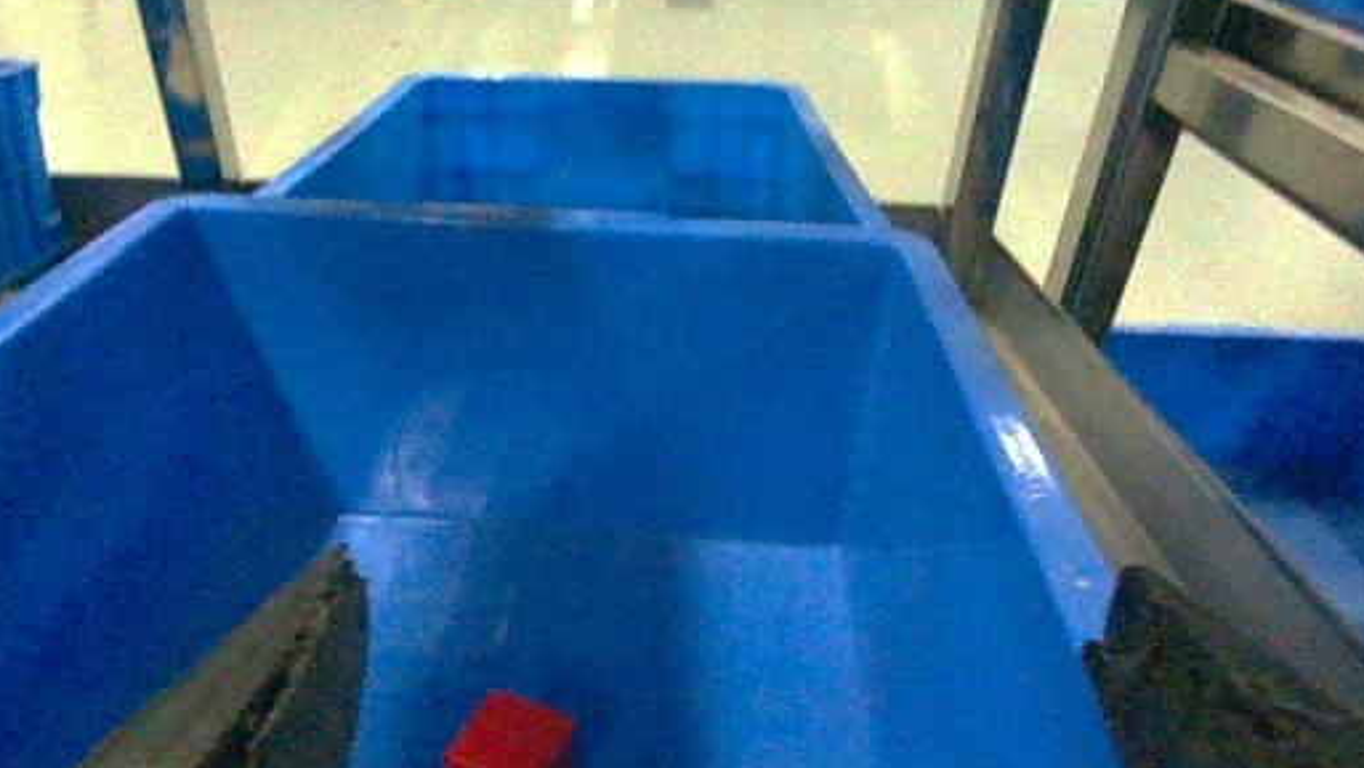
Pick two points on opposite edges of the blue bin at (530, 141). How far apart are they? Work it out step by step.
Real size ≈ 32.8 cm
Edges: (344, 132), (841, 156)
Apparent size = √((841 − 344)² + (156 − 132)²) = 498 px
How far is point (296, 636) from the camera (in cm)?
8.3
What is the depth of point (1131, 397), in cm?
64.6
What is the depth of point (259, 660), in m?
0.080
